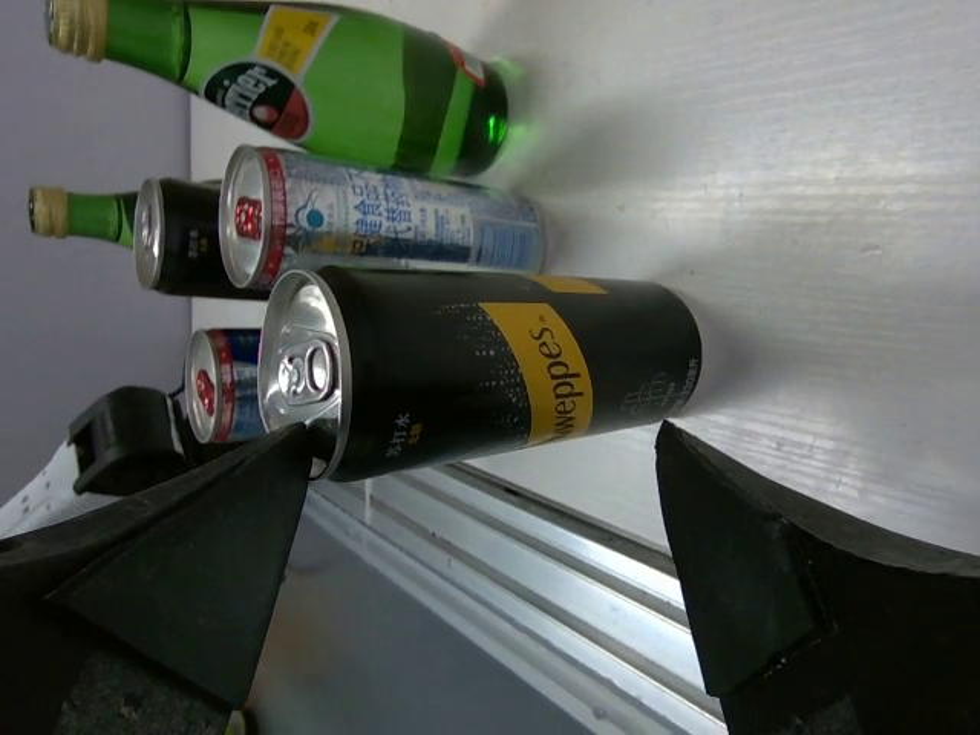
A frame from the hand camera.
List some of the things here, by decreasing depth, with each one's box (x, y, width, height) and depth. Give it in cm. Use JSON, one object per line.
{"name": "green glass bottle", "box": [29, 187, 109, 61], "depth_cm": 31.8}
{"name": "black soda can", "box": [133, 179, 135, 121], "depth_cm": 26.8}
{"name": "green glass bottle", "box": [47, 0, 460, 178], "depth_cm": 24.6}
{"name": "blue and silver can", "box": [219, 147, 328, 142], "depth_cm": 20.2}
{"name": "black soda can", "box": [259, 266, 442, 215], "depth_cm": 13.8}

